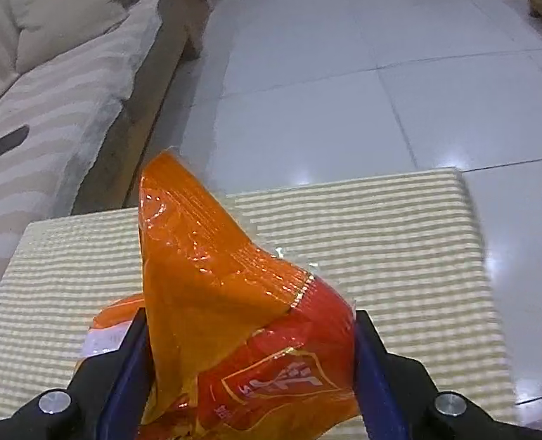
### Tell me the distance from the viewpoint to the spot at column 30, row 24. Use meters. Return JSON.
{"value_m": 1.283}

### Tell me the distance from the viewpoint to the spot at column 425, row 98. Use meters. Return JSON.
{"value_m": 1.253}

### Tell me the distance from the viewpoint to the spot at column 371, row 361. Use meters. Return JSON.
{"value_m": 0.091}

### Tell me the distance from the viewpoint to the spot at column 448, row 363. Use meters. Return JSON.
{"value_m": 0.289}

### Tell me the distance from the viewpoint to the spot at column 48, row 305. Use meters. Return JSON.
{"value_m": 0.421}

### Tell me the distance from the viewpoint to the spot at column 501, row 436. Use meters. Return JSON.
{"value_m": 0.068}

